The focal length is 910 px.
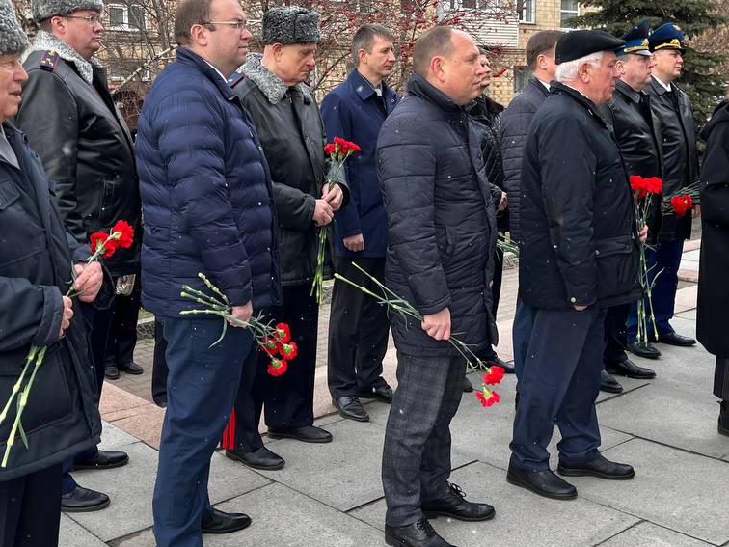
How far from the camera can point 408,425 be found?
3633 millimetres

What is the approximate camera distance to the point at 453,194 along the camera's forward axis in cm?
356

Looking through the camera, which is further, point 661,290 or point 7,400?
point 661,290

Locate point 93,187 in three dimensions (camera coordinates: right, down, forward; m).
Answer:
(-1.27, -0.40, 4.18)

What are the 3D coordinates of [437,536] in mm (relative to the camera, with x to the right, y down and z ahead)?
(288, 1046, 3632)

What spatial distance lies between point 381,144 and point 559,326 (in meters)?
1.25

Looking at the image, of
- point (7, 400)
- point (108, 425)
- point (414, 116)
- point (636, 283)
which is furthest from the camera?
point (108, 425)

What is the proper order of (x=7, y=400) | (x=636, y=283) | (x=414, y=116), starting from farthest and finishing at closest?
(x=636, y=283) > (x=414, y=116) > (x=7, y=400)

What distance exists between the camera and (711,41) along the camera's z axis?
21.7 metres

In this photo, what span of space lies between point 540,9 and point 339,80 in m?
21.0

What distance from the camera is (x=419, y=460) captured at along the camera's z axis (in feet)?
12.0

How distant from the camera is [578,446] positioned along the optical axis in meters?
4.48

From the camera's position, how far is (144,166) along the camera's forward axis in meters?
3.41

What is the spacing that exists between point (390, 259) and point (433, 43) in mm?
875

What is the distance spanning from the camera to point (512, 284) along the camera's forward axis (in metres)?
10.6

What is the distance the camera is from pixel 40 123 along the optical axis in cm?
392

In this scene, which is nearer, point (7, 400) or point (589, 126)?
point (7, 400)

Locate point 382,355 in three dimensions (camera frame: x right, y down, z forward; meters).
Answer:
(0.11, 0.51, 5.67)

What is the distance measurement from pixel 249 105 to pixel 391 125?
135cm

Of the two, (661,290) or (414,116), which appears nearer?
(414,116)

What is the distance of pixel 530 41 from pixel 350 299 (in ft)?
6.77

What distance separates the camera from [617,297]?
13.5 ft

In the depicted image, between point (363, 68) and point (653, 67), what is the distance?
7.43 feet
